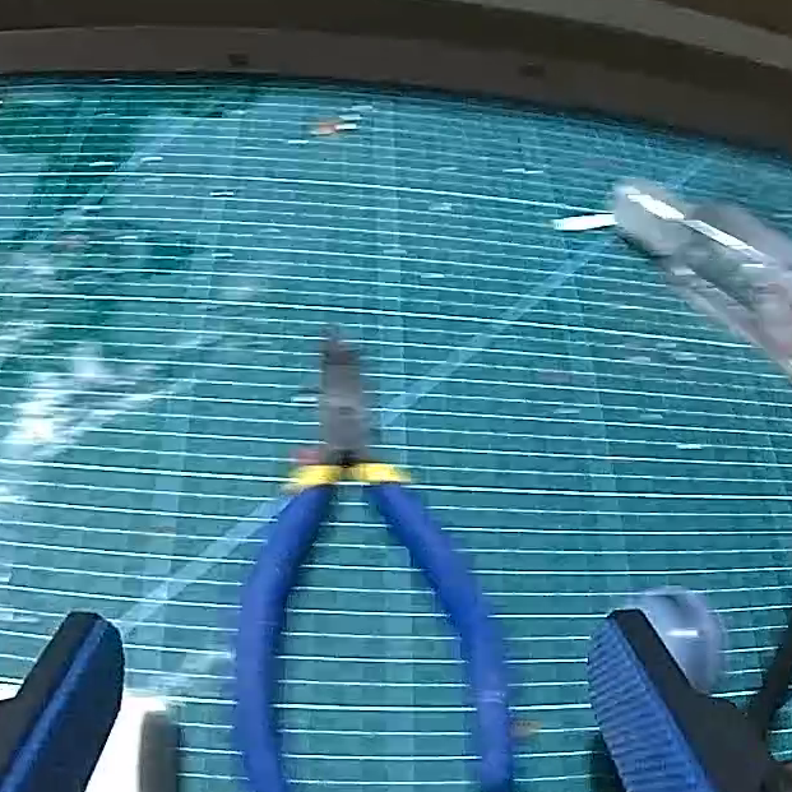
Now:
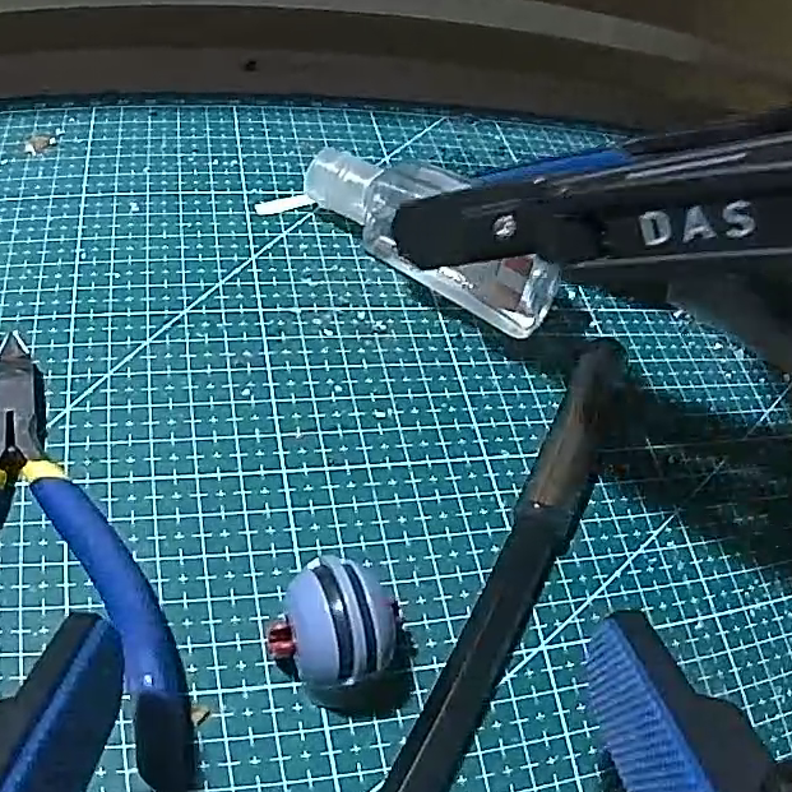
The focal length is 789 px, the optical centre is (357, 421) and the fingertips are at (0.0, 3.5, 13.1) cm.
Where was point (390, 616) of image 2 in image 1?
[716, 644]
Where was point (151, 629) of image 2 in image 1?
[491, 645]
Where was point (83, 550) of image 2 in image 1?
[426, 559]
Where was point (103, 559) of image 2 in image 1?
[446, 570]
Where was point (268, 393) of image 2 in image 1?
[578, 414]
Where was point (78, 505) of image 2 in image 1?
[417, 512]
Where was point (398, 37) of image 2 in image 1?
[676, 62]
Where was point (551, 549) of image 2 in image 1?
out of view
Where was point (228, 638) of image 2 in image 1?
[545, 655]
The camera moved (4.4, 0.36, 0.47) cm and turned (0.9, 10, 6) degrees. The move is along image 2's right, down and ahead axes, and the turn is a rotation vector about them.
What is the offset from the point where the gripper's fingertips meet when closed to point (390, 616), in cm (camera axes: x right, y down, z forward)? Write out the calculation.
Same point in image 1: (716, 644)
Lens distortion: too large to triangulate
Depth by eye ≈ 14.0 cm
Right of the camera = (x − centre x) × depth ÷ focal length = (390 − 357) × 14.0 ÷ 789 = 0.6 cm
Down from the camera = (y − centre y) × depth ÷ focal length = (616 − 421) × 14.0 ÷ 789 = 3.5 cm
From the fingertips = (right, down, depth) − fingertips = (0.6, 3.5, 14.0) − (0.0, 3.5, 13.1) = (0.6, 0.0, 0.9) cm
Would closing now pinch that exact spot? maybe
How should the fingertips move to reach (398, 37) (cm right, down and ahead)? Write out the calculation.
Same point in image 1: (676, 62)
Lens distortion: too large to triangulate
Depth by eye ≈ 29.0 cm
Right of the camera ≈ 1.6 cm
Down from the camera ≈ -15.4 cm
From the fingertips = (right, down, depth) − fingertips = (1.6, -15.4, 29.0) − (0.0, 3.5, 13.1) = (1.6, -18.9, 15.9) cm
Would closing now pinch that exact spot? no
